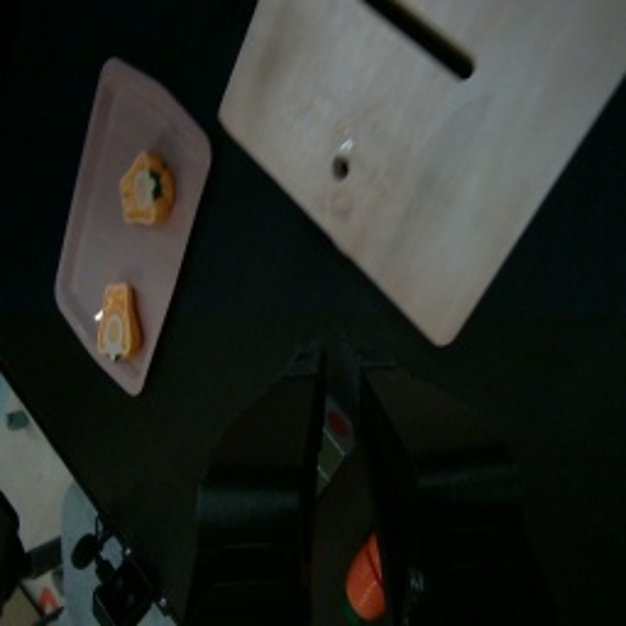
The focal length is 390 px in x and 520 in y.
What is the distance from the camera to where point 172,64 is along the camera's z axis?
0.331m

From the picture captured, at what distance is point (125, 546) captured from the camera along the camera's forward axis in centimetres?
40.5

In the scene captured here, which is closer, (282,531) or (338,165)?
(282,531)

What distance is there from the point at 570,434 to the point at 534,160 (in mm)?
141

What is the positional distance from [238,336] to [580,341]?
9.43 inches

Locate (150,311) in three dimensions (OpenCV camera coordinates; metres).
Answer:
(-0.155, 0.000, 0.360)

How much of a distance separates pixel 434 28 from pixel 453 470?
141mm

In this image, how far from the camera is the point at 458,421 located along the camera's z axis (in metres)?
0.084

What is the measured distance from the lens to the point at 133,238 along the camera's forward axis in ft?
1.195

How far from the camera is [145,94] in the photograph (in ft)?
1.129

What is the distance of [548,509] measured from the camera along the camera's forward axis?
23.1cm

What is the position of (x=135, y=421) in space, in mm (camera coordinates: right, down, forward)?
(-180, 83, 383)

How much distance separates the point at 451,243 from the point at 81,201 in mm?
379

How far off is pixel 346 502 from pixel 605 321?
0.189 meters

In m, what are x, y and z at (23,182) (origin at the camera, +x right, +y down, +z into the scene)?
(-0.336, -0.111, 0.437)

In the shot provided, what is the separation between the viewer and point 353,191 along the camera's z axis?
0.174m

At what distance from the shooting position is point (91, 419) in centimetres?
41.3

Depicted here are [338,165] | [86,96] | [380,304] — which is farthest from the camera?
[86,96]

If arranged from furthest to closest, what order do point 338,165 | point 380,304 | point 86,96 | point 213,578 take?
point 86,96
point 380,304
point 338,165
point 213,578

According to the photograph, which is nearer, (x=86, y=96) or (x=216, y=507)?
(x=216, y=507)

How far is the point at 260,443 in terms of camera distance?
3.20 inches

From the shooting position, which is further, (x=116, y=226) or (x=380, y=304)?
(x=116, y=226)

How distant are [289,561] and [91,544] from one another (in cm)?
43.4
